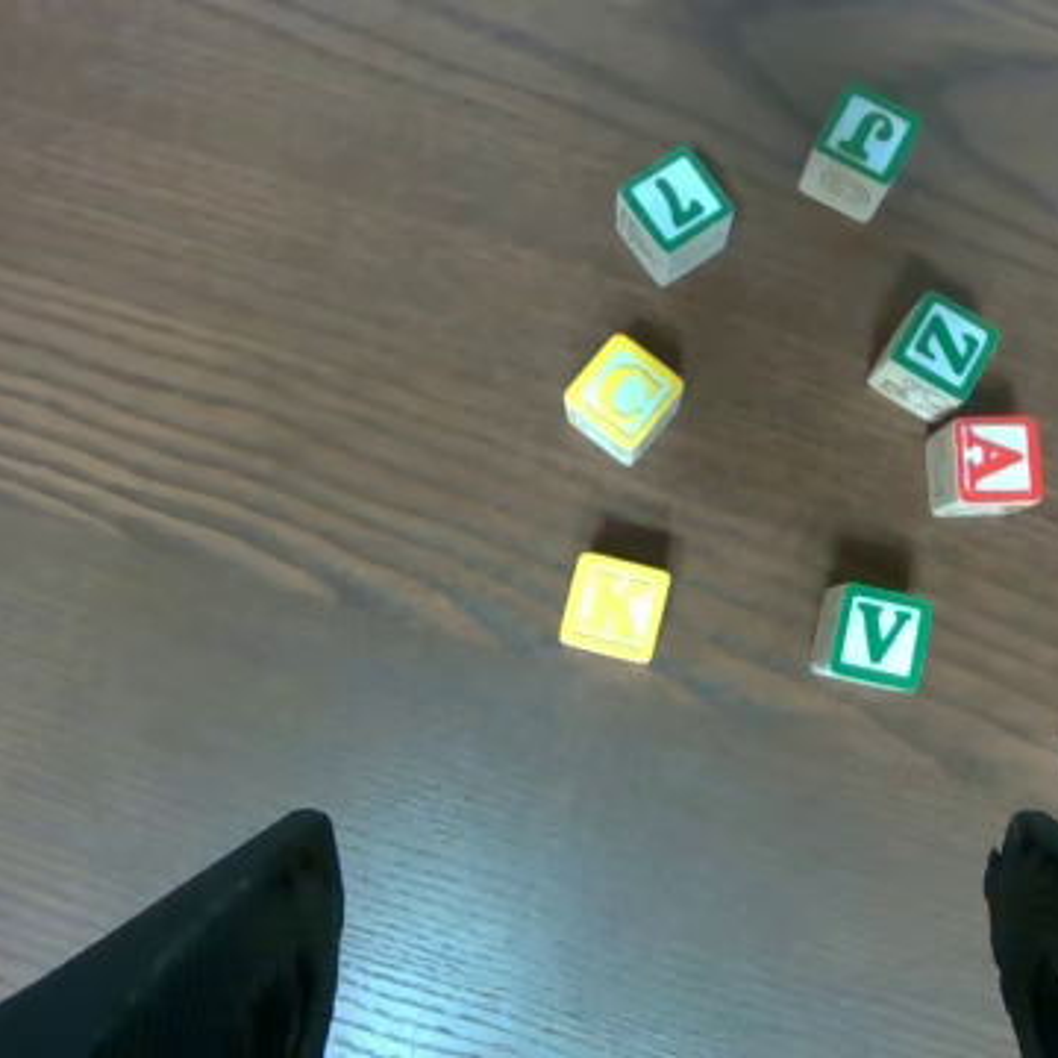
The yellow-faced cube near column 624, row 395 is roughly 3.2 cm across.
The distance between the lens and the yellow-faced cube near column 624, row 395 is 31.6 cm.
